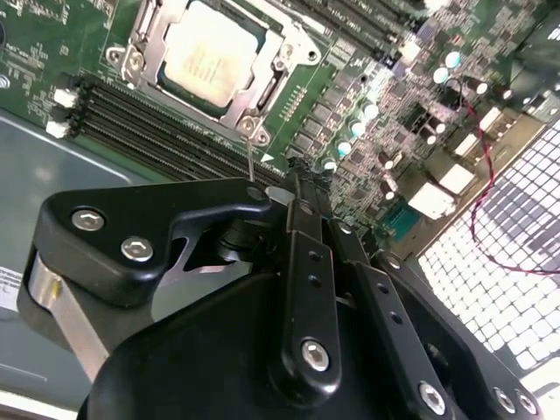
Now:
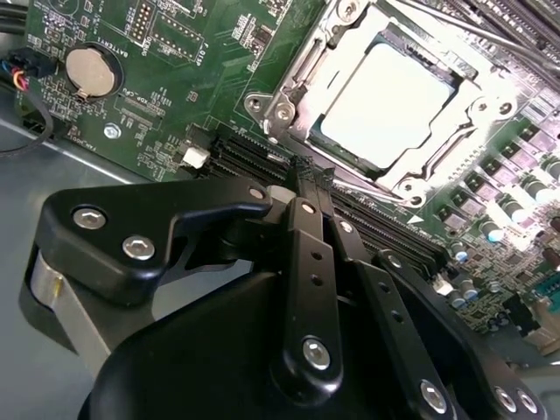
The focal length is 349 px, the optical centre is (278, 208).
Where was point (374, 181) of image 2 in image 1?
[218, 120]
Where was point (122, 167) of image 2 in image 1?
[17, 116]
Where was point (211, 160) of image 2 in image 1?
[84, 104]
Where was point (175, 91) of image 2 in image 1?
[49, 46]
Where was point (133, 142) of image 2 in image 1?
[21, 91]
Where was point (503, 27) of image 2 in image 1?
out of view
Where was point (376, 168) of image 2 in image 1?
[217, 107]
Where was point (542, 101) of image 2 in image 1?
[339, 50]
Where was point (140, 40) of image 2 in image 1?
[14, 3]
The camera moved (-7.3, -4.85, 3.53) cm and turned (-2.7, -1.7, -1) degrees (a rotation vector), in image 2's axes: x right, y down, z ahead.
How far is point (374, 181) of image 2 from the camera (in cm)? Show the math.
Same point in image 1: (218, 120)
Lens distortion: small
Corrected for the turn = (218, 120) rotated by (2.7, 1.7, 1) degrees = (230, 102)
Shift in x = 230 - 374 = -144 px
Pixels from centre = 230 - 278 = -48 px
Depth = (focal length * move right - pixels from centre * move ahead) / shift = (349 * (-7.3) - (-48) * 3.53) / (-144) = (-2547.7 - (-169.44)) / (-144) = -2378.26 / (-144) = 16.5 cm
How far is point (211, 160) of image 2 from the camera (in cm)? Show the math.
Same point in image 1: (84, 104)
Lens distortion: small
Corrected for the turn = (84, 104) rotated by (2.7, 1.7, 1) degrees = (96, 84)
Shift in x = 96 - 211 = -115 px
Pixels from centre = 96 - 278 = -182 px
Depth = (focal length * move right - pixels from centre * move ahead) / shift = (349 * (-7.3) - (-182) * 3.53) / (-115) = (-2547.7 - (-642.46)) / (-115) = -1905.24 / (-115) = 16.6 cm
